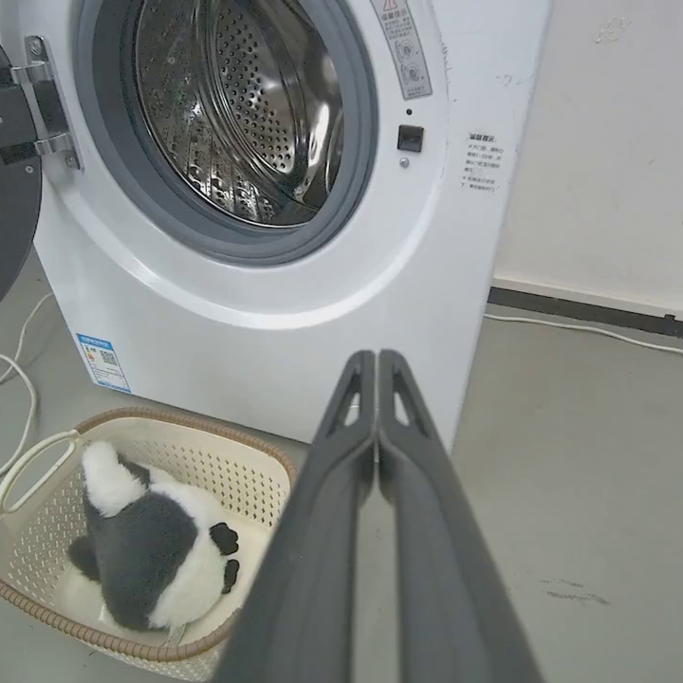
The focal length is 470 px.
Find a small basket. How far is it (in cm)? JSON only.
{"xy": [222, 461], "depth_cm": 58.2}
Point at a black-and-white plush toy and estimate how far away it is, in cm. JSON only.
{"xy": [155, 548], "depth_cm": 47.3}
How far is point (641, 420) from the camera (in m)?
0.80
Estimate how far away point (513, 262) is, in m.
1.00
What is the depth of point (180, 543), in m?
0.48
